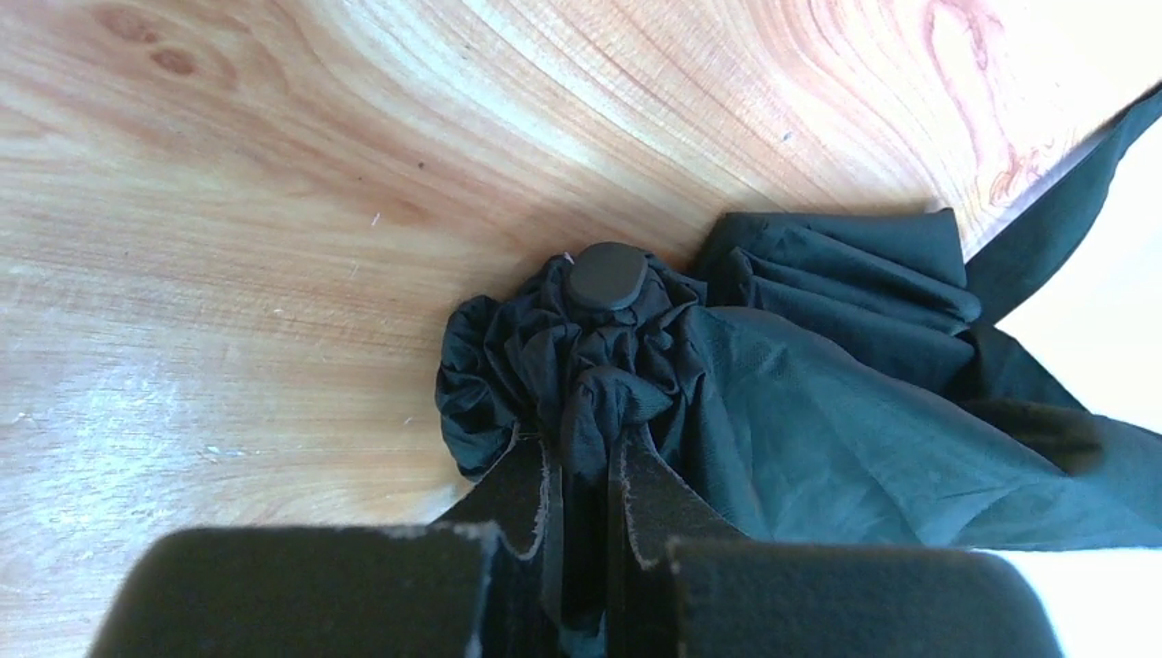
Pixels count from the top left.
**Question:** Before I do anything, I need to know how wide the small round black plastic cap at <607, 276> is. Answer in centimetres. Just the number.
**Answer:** 1.5

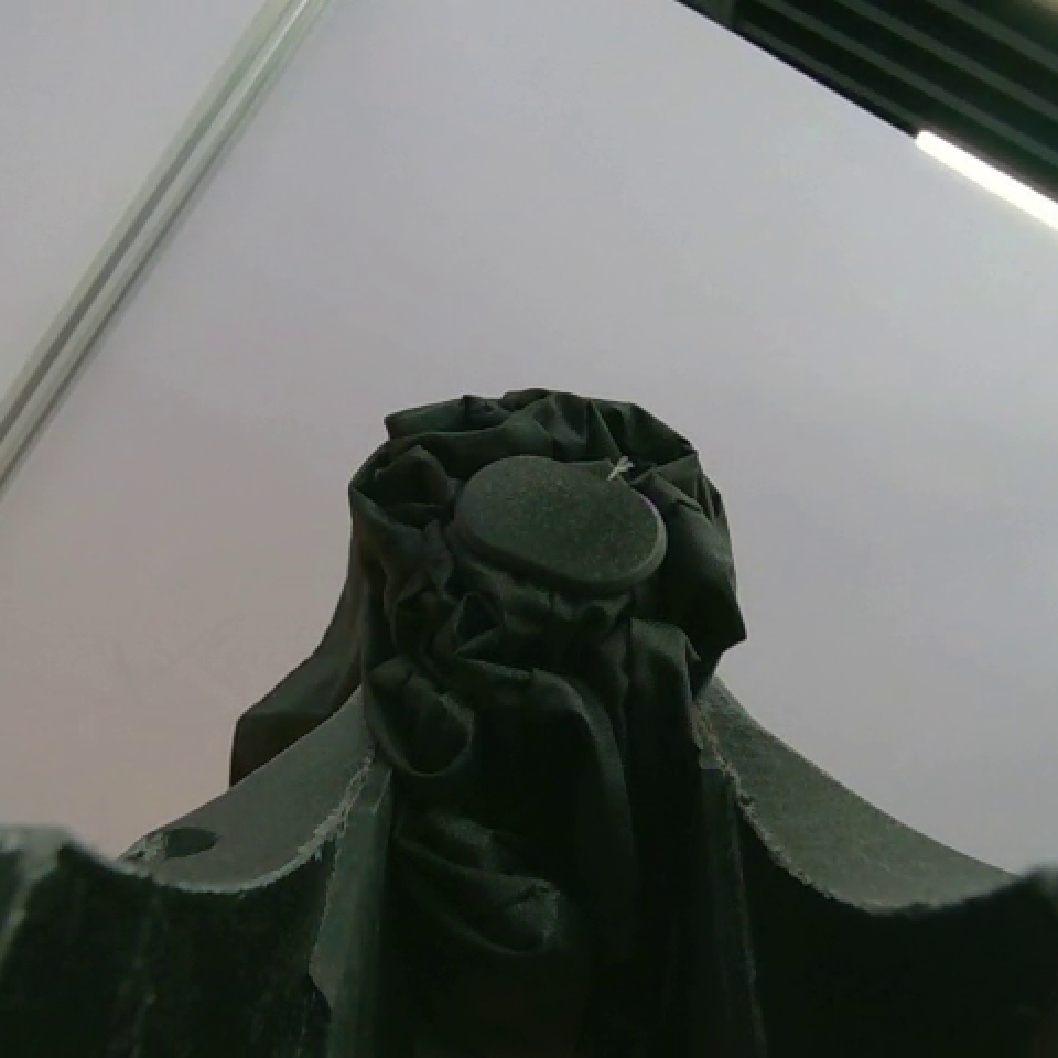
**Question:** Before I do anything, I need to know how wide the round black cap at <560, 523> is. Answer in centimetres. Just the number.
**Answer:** 2.4

